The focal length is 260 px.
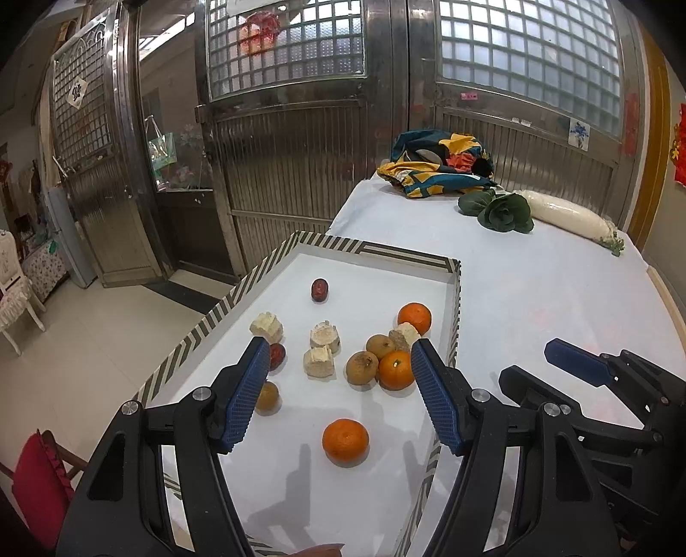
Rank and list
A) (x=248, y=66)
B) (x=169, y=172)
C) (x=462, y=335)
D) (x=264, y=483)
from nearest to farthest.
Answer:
(x=264, y=483)
(x=462, y=335)
(x=248, y=66)
(x=169, y=172)

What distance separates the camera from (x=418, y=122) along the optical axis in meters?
0.635

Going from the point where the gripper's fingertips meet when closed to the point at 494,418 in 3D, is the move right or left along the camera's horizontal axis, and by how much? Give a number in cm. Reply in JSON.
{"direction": "right", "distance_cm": 4.7}

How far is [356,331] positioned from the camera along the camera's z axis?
0.864 feet

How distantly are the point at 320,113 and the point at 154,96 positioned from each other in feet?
4.389

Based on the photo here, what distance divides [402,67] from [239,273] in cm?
119.6

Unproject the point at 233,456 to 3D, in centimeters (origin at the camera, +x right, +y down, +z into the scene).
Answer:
(-8.2, 13.6, 15.9)

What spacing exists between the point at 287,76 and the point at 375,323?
85.0 centimetres

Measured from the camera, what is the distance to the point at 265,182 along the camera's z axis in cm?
95.4

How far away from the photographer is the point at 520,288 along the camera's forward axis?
1.007ft

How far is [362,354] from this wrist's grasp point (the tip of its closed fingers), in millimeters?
88

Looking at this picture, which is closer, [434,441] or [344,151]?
[434,441]

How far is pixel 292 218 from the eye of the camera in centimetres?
101.4

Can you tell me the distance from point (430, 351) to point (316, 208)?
2.963 ft

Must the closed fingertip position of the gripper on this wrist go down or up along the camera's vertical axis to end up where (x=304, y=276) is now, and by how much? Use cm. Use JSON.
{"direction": "up", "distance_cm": 4.0}

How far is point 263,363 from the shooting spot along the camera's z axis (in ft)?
0.354

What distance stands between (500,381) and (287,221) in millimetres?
1003

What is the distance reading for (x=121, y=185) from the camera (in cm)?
118.4

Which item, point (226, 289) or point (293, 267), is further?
point (226, 289)

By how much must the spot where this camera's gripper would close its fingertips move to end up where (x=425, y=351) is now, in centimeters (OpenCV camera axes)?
(3.7, -0.4, -2.5)

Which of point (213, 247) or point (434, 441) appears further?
point (213, 247)

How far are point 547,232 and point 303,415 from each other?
1.904 ft

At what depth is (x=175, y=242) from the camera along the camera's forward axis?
162.9cm

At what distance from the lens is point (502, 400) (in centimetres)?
18.7

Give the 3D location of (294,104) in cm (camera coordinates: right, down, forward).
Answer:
(-14.7, -57.3, 71.8)

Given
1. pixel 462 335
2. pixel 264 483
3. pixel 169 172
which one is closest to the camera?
pixel 264 483

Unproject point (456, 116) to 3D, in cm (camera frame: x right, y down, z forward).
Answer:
(32.6, -45.7, 58.2)
